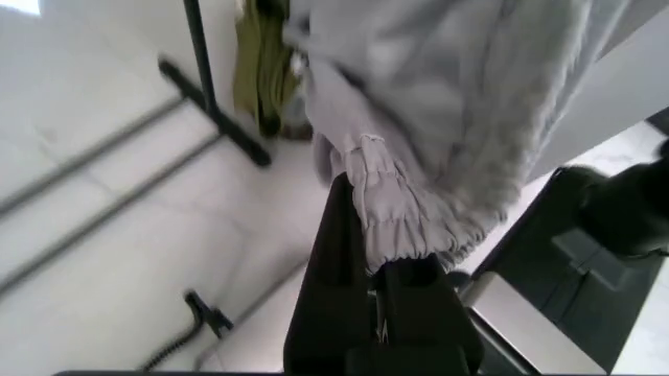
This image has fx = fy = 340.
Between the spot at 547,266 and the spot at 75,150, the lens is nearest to the spot at 547,266.
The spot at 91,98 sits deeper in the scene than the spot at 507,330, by 51.5 cm.
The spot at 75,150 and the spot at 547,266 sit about 95.1 cm from each other.
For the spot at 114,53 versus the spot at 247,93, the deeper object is the spot at 114,53.
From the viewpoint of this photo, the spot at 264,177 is 85.5 cm away.
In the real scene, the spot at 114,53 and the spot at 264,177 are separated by 54.3 cm, point to point.
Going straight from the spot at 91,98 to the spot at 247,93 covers 61.5 cm.
